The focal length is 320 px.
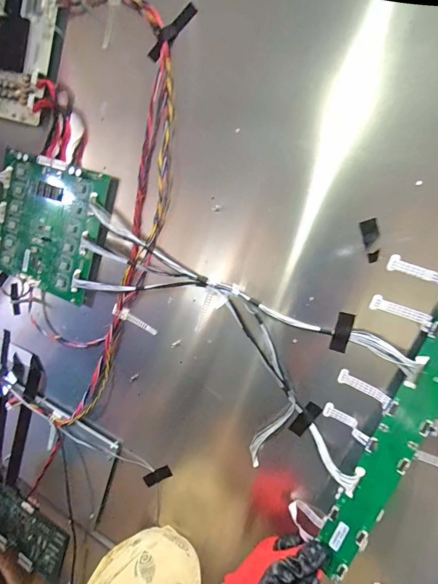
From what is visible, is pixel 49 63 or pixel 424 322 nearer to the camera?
pixel 424 322

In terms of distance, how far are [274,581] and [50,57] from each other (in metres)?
0.81

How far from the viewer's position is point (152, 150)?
47.8 centimetres

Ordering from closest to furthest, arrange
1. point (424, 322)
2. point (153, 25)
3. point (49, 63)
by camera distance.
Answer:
point (424, 322) → point (153, 25) → point (49, 63)

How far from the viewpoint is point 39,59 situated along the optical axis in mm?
492

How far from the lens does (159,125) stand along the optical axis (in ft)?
1.53

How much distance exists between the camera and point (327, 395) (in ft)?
2.82

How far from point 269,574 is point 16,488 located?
0.52 m

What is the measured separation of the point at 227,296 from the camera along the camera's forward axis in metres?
0.45

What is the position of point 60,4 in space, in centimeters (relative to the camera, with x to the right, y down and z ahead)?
(-25.8, -46.4, 48.6)

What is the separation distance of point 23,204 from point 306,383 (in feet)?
2.54

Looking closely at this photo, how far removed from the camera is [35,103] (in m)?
0.50

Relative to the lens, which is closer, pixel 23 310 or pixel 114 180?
pixel 114 180

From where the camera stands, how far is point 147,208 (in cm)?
50.3

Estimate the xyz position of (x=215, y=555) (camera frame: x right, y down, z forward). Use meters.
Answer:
(-0.010, 0.433, 0.532)

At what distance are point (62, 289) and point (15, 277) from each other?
120mm

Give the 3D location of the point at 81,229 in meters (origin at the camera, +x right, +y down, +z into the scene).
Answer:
(-0.229, -0.103, 0.502)

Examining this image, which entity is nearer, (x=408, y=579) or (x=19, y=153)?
(x=19, y=153)

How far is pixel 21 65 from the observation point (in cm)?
50.7

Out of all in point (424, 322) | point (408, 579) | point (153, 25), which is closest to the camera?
point (424, 322)

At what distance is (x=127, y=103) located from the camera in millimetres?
481

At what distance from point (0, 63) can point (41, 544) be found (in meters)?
0.90

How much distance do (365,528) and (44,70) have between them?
0.79m
